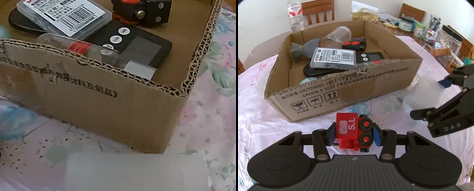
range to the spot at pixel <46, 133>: 19.1 cm
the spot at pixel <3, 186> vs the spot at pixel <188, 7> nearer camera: the spot at pixel <3, 186>
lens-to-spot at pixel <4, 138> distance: 18.7 cm
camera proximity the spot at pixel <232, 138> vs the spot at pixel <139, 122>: the spot at pixel <139, 122>
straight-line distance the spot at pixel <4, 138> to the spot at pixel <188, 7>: 25.8 cm
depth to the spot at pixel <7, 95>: 19.6 cm
